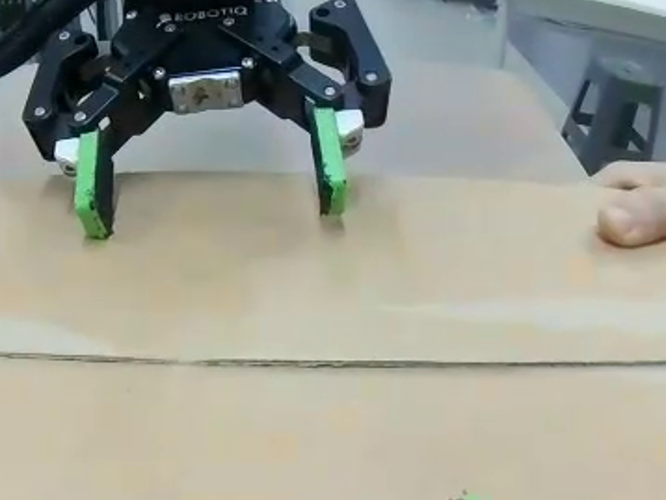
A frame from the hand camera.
the spot at [601, 162] depth estimate	88.5 in
Euclidean the spot at [601, 162]–the spot at [596, 355]	87.7 in
depth of the spot at [125, 344]	8.0 in
